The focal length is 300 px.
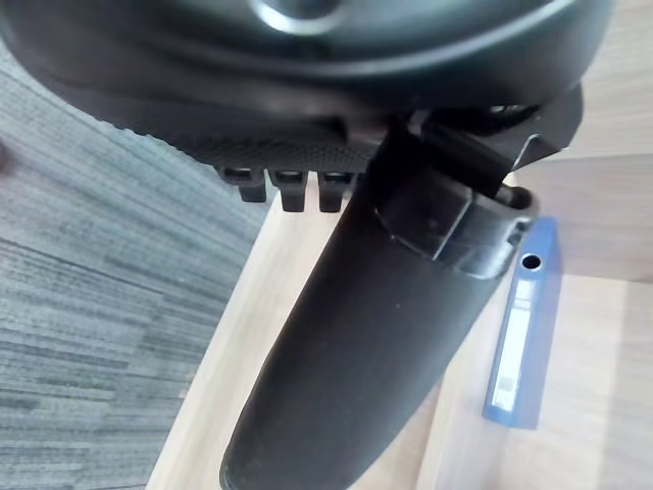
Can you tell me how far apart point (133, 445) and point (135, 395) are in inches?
3.57

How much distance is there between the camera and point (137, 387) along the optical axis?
1.718 ft

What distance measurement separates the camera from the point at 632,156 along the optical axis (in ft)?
1.05

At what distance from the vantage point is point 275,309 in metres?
0.65

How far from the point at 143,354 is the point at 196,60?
1.997 ft

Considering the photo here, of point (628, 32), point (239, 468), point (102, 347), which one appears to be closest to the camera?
point (239, 468)

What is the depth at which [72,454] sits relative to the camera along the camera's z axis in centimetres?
46.4

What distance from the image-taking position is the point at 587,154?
341mm

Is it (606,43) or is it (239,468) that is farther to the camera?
(606,43)

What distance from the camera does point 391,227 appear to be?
0.05 m

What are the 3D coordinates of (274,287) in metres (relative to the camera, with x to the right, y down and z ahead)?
(-0.133, 0.057, 0.642)

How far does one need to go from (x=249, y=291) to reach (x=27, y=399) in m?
0.35

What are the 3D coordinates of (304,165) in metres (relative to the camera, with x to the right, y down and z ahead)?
(-0.010, -0.028, 0.090)

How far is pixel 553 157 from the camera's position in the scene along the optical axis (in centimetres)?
35.9

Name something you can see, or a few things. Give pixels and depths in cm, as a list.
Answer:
- folder (521, 337): 42.7 cm

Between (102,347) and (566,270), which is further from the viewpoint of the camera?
(566,270)

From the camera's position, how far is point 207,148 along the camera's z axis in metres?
0.07

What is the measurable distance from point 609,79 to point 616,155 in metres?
0.09
